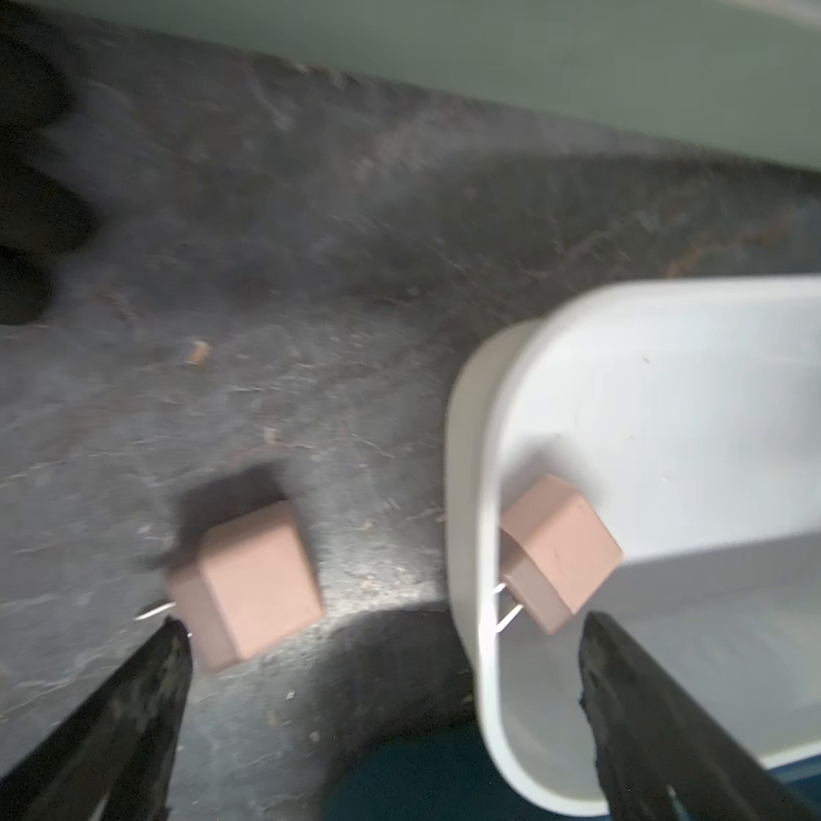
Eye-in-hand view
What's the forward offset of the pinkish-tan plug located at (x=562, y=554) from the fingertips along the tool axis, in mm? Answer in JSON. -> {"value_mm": 72}
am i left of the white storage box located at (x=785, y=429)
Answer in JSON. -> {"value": true}
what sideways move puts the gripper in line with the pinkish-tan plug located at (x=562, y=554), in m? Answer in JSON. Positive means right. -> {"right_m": 0.072}
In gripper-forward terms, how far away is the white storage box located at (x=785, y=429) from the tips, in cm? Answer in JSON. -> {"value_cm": 13.3}
